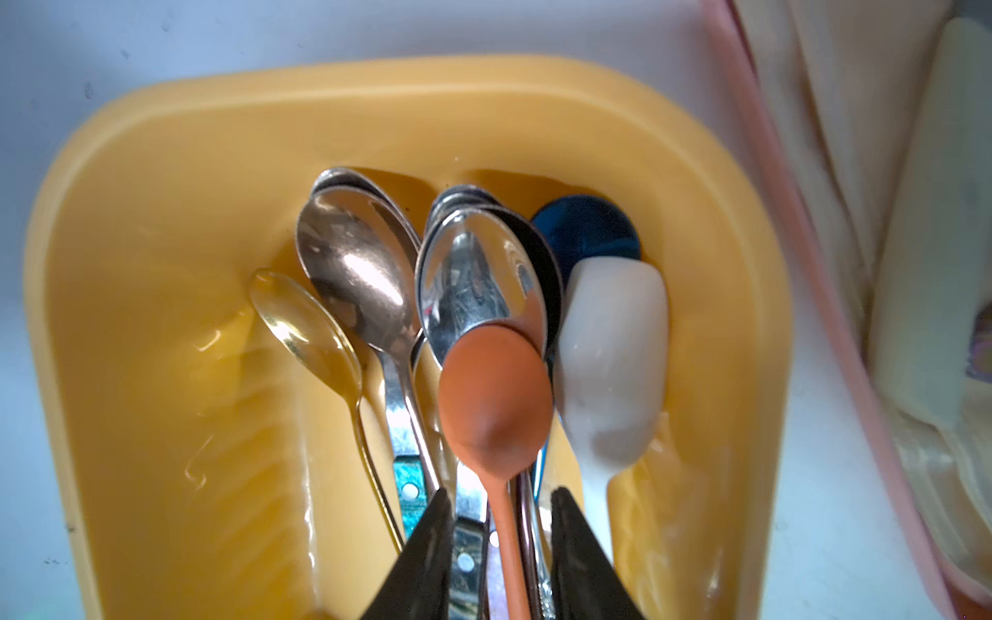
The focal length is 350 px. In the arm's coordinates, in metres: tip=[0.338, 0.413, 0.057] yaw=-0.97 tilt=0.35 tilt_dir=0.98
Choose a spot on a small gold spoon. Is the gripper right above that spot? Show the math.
Small gold spoon: at (306, 322)
Going straight down, the gripper lands at: (495, 506)
Error right in the picture ≈ -0.064 m
Error up in the picture ≈ 0.043 m
Picture right, in the arm's axes = (cos(yaw), sin(yaw)) = (cos(-0.97), sin(-0.97)) = (0.565, -0.825)
Picture up, in the arm's axes = (-sin(yaw), cos(yaw)) = (0.825, 0.565)
Move = error right × picture right + error up × picture up = -0.064 × (0.565, -0.825) + 0.043 × (0.825, 0.565) = (-0.001, 0.077) m
New position = tip + move = (0.338, 0.413) + (-0.001, 0.077) = (0.337, 0.490) m
Distance to move = √((-0.001)² + 0.077²) = 0.077 m
Lined up (within 0.02 m)? 0.077 ≥ 0.02, so no
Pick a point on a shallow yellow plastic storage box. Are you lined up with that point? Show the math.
Shallow yellow plastic storage box: at (160, 215)
Going straight down, the gripper lands at: (495, 506)
Error right in the picture ≈ -0.084 m
Error up in the picture ≈ 0.072 m
Picture right, in the arm's axes = (cos(yaw), sin(yaw)) = (cos(-0.97), sin(-0.97)) = (0.565, -0.825)
Picture up, in the arm's axes = (-sin(yaw), cos(yaw)) = (0.825, 0.565)
Move = error right × picture right + error up × picture up = -0.084 × (0.565, -0.825) + 0.072 × (0.825, 0.565) = (0.012, 0.110) m
New position = tip + move = (0.338, 0.413) + (0.012, 0.110) = (0.350, 0.523) m
Distance to move = √(0.012² + 0.110²) = 0.111 m
Lined up (within 0.02 m)? 0.111 ≥ 0.02, so no
